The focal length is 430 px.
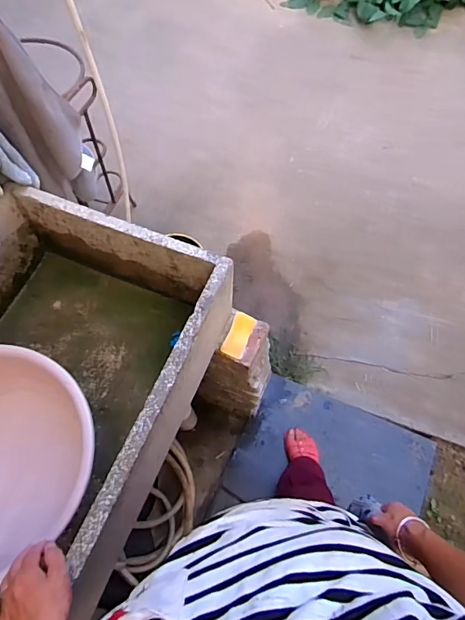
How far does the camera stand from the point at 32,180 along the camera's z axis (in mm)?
846

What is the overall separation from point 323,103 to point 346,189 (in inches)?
28.35

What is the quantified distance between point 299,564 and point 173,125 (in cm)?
214.1

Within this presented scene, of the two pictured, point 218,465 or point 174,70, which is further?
point 174,70

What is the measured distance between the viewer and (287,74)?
8.365 feet

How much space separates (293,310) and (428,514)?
82.0cm

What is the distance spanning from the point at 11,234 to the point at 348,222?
1471 millimetres

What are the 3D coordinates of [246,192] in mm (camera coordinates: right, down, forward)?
(67, -550, 2020)

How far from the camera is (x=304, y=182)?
79.98 inches

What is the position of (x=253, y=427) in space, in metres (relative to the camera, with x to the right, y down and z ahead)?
(0.073, 0.402, 1.477)

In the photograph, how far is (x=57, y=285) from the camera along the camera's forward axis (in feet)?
3.17

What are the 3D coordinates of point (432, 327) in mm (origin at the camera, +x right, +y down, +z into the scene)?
(770, 67, 1657)

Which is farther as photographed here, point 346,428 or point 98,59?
point 98,59

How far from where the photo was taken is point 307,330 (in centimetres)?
167.4

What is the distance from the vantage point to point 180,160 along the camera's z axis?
6.725ft

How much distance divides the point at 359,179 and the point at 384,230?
11.61 inches

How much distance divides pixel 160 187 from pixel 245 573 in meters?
1.82

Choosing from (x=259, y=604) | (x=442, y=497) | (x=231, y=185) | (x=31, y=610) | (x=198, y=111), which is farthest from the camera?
(x=198, y=111)

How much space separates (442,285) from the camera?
1.78m

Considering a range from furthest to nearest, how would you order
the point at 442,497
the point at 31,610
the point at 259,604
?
the point at 442,497 > the point at 31,610 > the point at 259,604

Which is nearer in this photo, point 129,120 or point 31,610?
point 31,610

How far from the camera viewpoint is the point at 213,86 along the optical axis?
2398 millimetres

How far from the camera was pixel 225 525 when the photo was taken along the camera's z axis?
1.517ft
